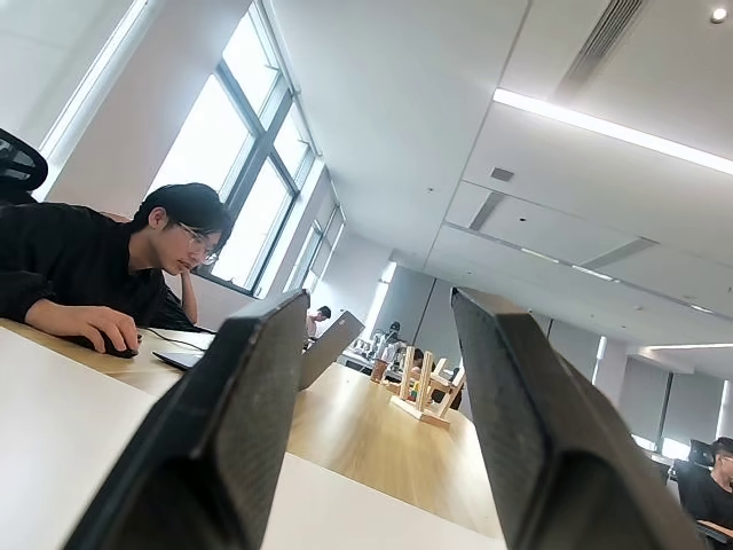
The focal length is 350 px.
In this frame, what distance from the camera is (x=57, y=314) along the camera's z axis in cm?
58.9

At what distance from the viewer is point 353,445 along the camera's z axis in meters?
0.664

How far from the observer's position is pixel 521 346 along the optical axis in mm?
68

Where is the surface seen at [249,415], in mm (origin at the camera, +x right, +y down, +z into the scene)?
(-23, 24, 67)

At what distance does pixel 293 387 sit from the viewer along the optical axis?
95 mm

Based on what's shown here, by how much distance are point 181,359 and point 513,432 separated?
78.6 cm

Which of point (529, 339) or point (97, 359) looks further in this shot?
point (97, 359)

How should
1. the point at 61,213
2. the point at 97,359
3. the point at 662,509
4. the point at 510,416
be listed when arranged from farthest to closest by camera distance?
the point at 61,213 > the point at 97,359 > the point at 510,416 > the point at 662,509

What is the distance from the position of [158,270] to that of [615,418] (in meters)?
1.124

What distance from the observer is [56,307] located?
59.9cm

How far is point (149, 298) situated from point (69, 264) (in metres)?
0.197

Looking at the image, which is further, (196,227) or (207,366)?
(196,227)

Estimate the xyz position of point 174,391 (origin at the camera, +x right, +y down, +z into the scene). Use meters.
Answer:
(-0.034, 0.018, 0.062)

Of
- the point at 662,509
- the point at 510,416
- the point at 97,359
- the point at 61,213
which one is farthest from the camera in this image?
the point at 61,213

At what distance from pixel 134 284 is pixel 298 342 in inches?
40.49

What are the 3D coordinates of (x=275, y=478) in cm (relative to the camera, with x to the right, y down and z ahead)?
(-2.1, 4.4, 8.1)

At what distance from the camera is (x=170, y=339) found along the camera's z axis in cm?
89.6

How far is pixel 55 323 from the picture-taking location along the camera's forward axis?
0.583 m

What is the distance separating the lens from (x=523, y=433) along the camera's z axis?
2.56 inches

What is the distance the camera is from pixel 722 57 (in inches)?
75.89

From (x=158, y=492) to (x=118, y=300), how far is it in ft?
3.439

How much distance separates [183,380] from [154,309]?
42.73 inches

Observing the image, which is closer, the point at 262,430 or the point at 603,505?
the point at 603,505
